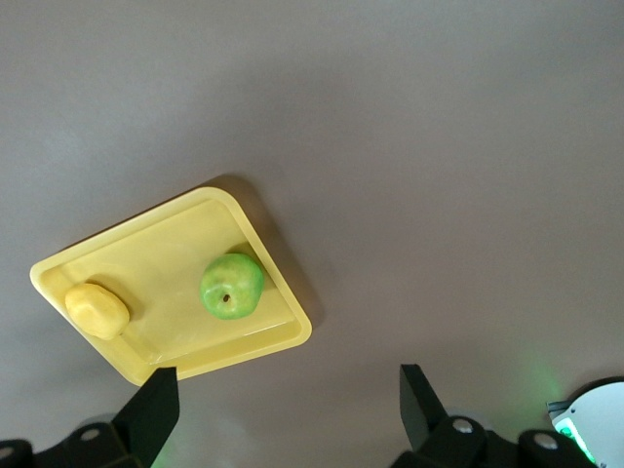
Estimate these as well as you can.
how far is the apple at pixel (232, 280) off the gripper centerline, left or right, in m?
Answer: It comes to 0.083 meters left.
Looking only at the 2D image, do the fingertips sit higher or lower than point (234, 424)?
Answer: The fingertips are higher in the 2D image.
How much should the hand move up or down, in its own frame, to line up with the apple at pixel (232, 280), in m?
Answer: Move 0.026 meters down.
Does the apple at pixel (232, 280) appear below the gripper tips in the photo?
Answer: No.
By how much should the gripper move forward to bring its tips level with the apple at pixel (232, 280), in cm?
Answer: 28.3 centimeters along the approach axis.
